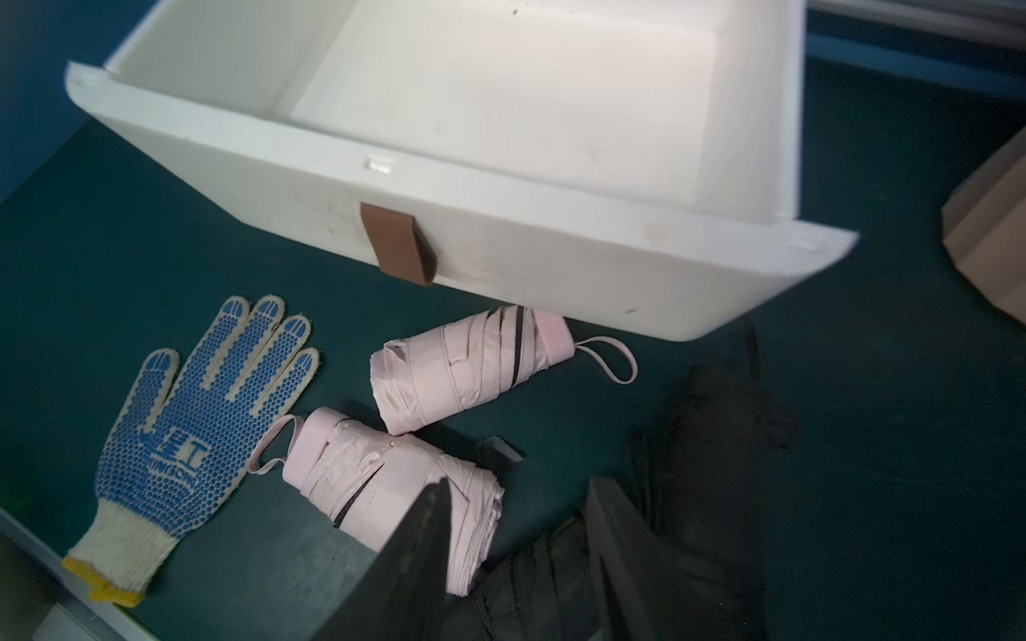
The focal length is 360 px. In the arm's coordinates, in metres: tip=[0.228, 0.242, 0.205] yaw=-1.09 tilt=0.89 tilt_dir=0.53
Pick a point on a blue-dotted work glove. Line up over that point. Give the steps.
Blue-dotted work glove: pixel (183, 437)
Where the gripper would land: (527, 493)
Error right in the picture ≈ -0.284 m
Error up in the picture ≈ 0.035 m
Picture right, in the arm's axes = (cos(yaw), sin(yaw)) = (cos(-1.09), sin(-1.09)) = (0.462, -0.887)
Picture up, in the arm's axes = (-sin(yaw), cos(yaw)) = (0.887, 0.462)
Move = error right × picture right + error up × picture up = -0.284 × (0.462, -0.887) + 0.035 × (0.887, 0.462) = (-0.100, 0.268) m
Target = tip + move = (0.228, 0.242) + (-0.100, 0.268) = (0.128, 0.510) m
Distance to move = √((-0.100)² + 0.268²) = 0.286 m
Lined up before the move (within 0.02 m)? 0.286 ≥ 0.02, so no
